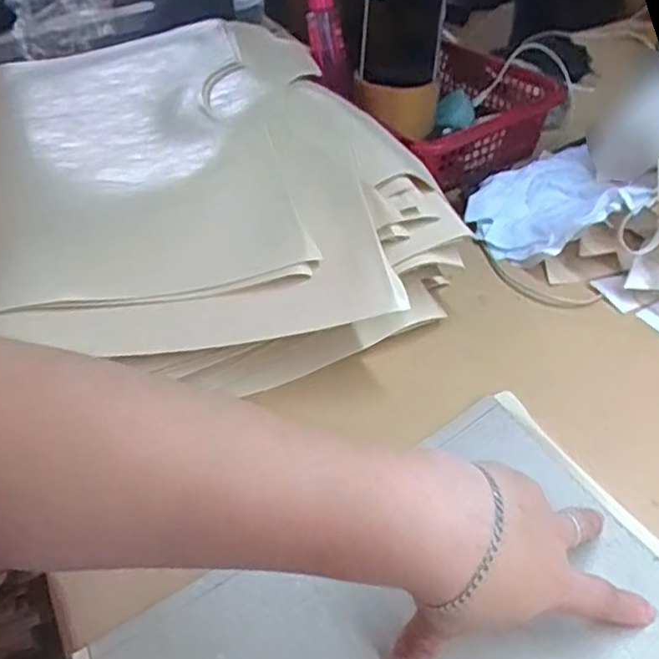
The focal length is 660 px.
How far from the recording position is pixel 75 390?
238 millimetres

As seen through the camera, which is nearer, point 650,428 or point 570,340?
point 650,428

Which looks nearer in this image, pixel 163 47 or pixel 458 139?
pixel 458 139

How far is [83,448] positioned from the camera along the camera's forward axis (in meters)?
0.230

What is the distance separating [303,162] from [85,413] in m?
0.337

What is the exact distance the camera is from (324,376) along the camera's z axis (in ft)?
1.597

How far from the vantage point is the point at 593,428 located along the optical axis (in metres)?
0.433

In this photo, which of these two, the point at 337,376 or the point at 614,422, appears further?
the point at 337,376

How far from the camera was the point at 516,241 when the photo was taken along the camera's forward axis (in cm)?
57.1

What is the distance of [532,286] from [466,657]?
0.306 m

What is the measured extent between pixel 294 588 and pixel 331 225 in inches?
9.68

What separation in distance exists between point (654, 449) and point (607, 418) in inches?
1.40

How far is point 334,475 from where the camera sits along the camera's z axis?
0.237m

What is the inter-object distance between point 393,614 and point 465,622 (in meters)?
0.075

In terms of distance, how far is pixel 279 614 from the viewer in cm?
35.5

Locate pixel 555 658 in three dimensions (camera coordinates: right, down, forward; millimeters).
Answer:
(112, 164, 327)

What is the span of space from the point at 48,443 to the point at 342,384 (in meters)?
0.275

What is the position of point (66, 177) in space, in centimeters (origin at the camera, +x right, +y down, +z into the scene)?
(-21.5, -12.4, 54.8)

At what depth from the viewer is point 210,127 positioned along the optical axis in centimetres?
56.6

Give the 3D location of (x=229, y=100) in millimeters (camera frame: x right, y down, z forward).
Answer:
(-89, -204, 596)

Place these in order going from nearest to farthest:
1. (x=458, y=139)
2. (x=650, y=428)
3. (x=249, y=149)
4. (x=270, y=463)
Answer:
(x=270, y=463) < (x=650, y=428) < (x=249, y=149) < (x=458, y=139)

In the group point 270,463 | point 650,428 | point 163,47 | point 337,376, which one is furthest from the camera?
point 163,47

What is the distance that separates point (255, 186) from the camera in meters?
0.533
